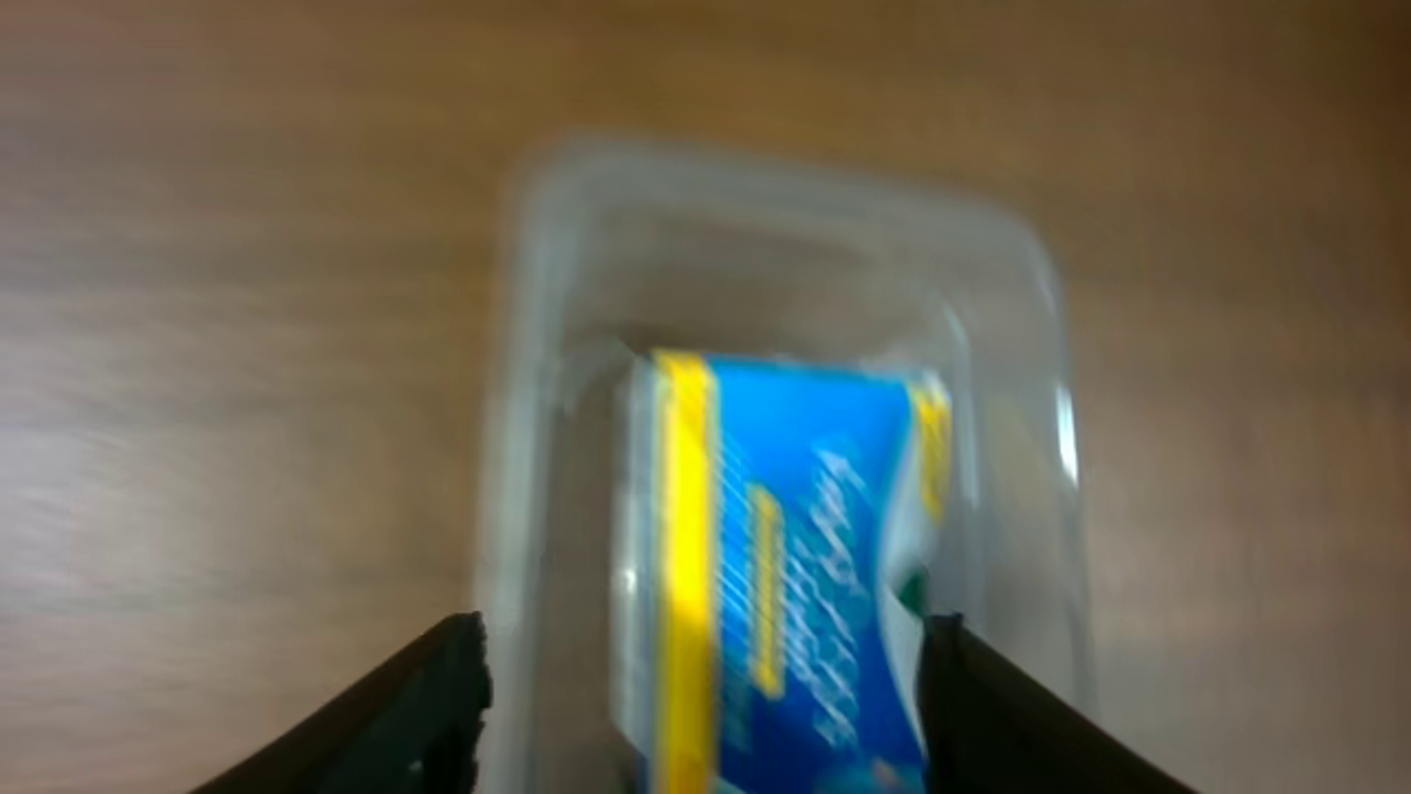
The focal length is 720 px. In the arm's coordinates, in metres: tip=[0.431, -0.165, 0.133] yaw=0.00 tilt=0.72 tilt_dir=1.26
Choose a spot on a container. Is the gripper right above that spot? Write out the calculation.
Container: at (693, 250)
Spot straight below the gripper: (585, 597)
Error right in the picture ≈ 0.033 m
Error up in the picture ≈ 0.123 m
Picture right, in the arm's axes = (cos(yaw), sin(yaw)) = (cos(0.00), sin(0.00)) = (1.000, 0.000)
Picture up, in the arm's axes = (-sin(yaw), cos(yaw)) = (0.000, 1.000)
Move = error right × picture right + error up × picture up = 0.033 × (1.000, 0.000) + 0.123 × (0.000, 1.000) = (0.033, 0.123) m
Goal = tip + move = (0.431, -0.165) + (0.033, 0.123) = (0.464, -0.042) m
Length of the move = √(0.033² + 0.123²) = 0.127 m
Lined up (within 0.02 m)? 0.127 ≥ 0.02, so no
